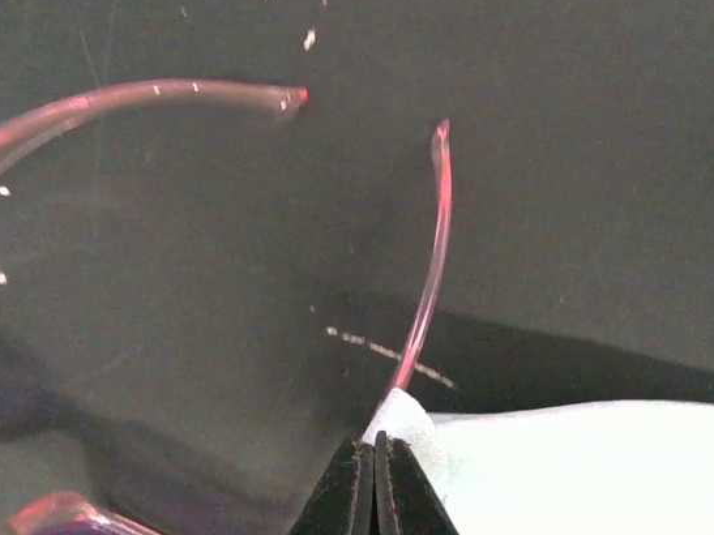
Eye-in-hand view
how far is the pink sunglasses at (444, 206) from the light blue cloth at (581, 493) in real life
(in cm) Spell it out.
Nine centimetres.
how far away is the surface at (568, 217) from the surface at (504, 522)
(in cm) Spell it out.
Nine centimetres.
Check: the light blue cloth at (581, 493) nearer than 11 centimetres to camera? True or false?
False.
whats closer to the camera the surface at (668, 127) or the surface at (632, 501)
The surface at (632, 501).
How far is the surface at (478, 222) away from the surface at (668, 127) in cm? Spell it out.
Seven centimetres.
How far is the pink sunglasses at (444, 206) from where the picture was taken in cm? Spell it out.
Sixteen centimetres.
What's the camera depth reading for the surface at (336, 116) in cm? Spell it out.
Sixteen centimetres.
